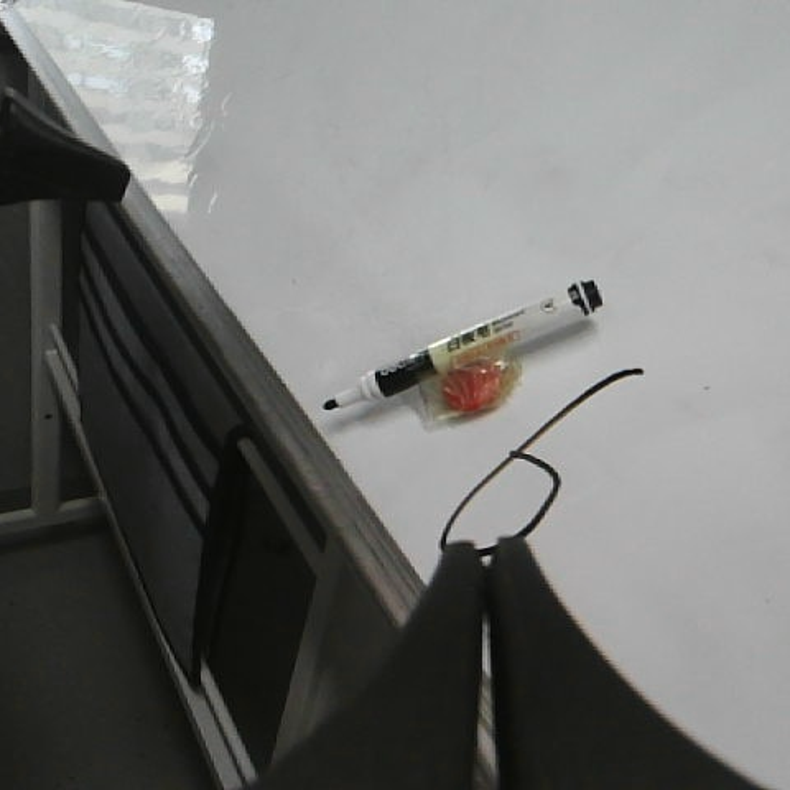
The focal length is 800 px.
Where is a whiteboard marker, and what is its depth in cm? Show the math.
Position in the image: (529, 321)
Opposite edges: (324, 406), (598, 293)
Span in the image = √((598 − 324)² + (406 − 293)²) = 296 px
Actual span ≈ 14.4 cm
Distance from the camera = focal length × actual span ÷ span in the image = 800 × 14.4 ÷ 296 = 38.9 cm
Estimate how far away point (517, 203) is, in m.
0.43
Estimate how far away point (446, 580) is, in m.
0.10
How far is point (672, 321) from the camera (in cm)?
36.2
